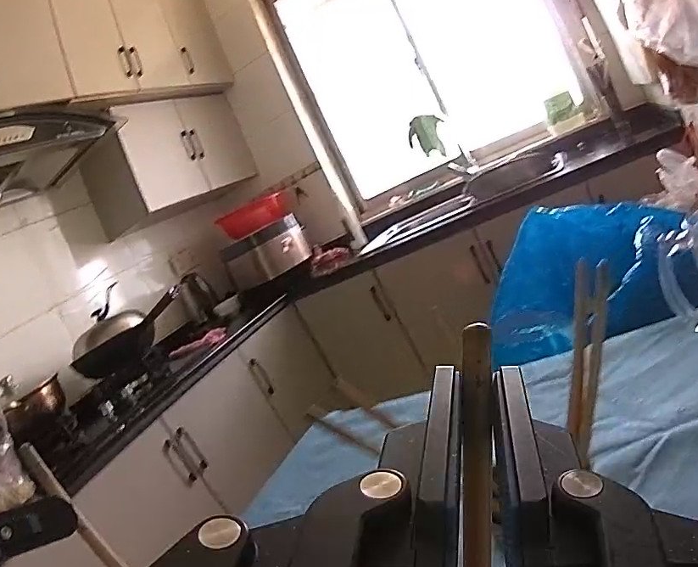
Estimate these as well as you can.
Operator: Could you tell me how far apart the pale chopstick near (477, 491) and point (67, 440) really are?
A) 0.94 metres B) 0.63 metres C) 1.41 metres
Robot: C
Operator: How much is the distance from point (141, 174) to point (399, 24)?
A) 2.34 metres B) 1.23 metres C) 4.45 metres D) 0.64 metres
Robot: B
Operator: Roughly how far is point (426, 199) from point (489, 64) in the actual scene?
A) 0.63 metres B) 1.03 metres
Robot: A
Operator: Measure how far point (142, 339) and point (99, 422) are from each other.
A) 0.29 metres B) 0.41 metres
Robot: A
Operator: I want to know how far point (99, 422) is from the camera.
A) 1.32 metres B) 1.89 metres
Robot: A
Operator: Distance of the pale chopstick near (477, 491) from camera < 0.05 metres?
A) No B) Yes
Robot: A
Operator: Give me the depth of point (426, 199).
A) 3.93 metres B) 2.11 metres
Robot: B
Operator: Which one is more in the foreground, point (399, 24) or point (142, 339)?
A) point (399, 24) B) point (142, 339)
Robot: B
